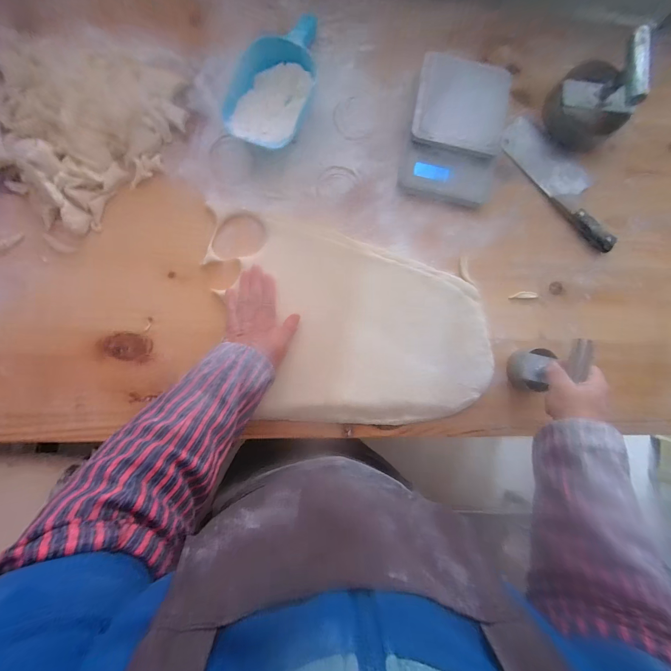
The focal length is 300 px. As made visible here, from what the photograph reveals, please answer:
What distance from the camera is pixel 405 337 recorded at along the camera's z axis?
0.505m

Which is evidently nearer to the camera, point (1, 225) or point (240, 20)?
point (1, 225)

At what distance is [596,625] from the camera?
0.910 feet

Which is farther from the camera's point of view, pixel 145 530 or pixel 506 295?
pixel 506 295

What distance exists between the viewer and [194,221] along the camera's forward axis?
1.596 ft

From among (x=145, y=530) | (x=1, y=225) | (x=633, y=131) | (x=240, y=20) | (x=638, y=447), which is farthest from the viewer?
(x=638, y=447)

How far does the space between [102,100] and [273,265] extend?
0.354m

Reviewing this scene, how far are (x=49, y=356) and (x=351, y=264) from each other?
49.5cm

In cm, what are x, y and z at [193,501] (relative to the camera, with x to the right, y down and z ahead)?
(-14.4, 16.8, 30.5)

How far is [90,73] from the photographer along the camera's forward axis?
0.463 meters

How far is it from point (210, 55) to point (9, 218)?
1.364ft

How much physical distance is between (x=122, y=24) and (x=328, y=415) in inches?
28.63

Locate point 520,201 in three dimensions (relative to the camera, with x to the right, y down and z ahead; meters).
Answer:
(0.325, -0.234, 0.526)

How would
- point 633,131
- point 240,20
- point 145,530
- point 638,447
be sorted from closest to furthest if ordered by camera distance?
point 145,530, point 240,20, point 633,131, point 638,447

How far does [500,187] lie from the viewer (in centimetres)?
51.8

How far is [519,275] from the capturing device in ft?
1.801

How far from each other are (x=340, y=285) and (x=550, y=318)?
388 mm

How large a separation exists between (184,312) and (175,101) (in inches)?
13.52

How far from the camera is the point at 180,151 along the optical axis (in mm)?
490

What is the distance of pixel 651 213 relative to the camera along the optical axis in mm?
556

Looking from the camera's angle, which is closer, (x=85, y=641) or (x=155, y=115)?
(x=85, y=641)

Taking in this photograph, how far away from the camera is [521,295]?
1.756 feet

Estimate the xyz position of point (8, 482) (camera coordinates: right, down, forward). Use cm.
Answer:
(-72.5, 32.6, 66.5)
